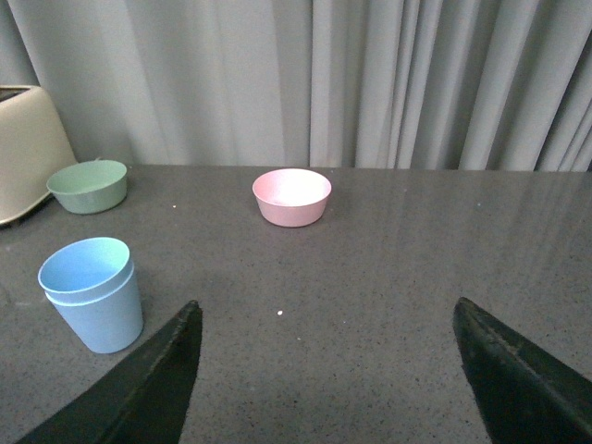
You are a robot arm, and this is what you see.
Suppose the cup and the toaster were shifted, keeping their distances from the camera, so it looked straight through both. Which would be in front, the toaster or the cup? the cup
If a level laser beam moves upward across the image from its bottom, which of the toaster or the cup does it cross first? the cup
Suppose the image is mirrored top-to-bottom; is the toaster then positioned higher in it than the cup? no
If something struck the cup on its left as seen in the photo, would the cup move toward the middle or the edge of the frame? the middle
Say the cup is blown leftward. Does it drift toward the edge or the middle of the image? the edge
Would `dist(the cup) > dist(the toaster)` evaluate to true, with dist measured from the camera? no
